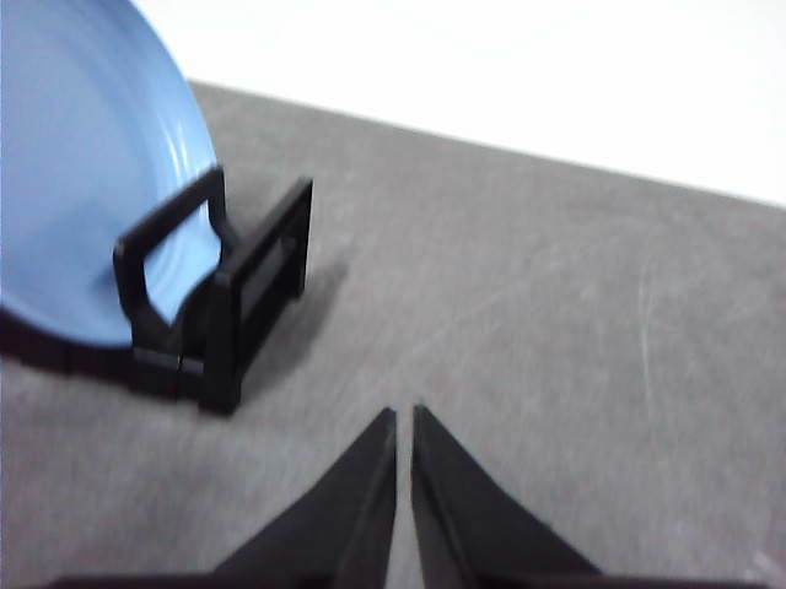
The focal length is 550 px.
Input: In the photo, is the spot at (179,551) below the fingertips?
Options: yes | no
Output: yes
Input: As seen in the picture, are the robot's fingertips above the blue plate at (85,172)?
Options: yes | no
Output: no
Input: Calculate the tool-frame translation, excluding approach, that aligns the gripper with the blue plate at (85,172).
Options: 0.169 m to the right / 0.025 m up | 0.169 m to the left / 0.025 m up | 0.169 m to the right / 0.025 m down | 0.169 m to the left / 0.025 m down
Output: 0.169 m to the left / 0.025 m up
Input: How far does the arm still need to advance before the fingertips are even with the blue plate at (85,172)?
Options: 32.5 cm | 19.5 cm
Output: 19.5 cm
